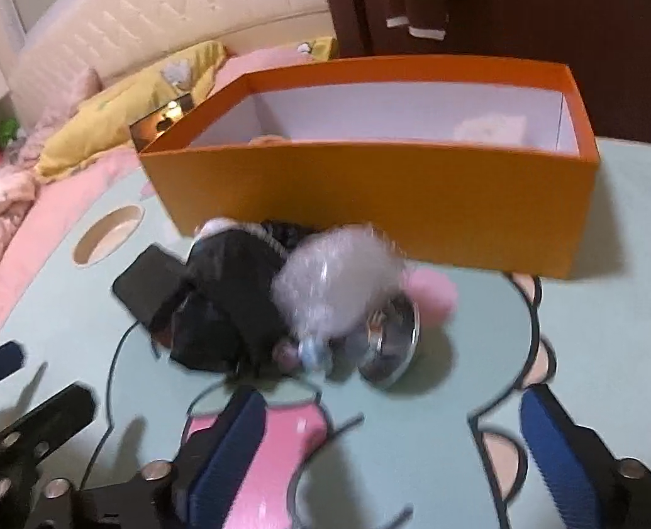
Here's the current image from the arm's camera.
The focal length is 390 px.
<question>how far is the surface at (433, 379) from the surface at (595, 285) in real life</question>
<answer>0.091 m</answer>
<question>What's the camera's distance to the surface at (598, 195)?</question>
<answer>0.188 m</answer>
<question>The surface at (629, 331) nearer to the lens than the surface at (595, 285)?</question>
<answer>yep</answer>
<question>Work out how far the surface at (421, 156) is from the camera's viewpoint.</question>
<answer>0.137 m</answer>
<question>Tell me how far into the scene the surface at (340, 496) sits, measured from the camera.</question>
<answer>0.115 m</answer>
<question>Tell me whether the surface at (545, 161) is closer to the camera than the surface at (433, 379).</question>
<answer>yep</answer>
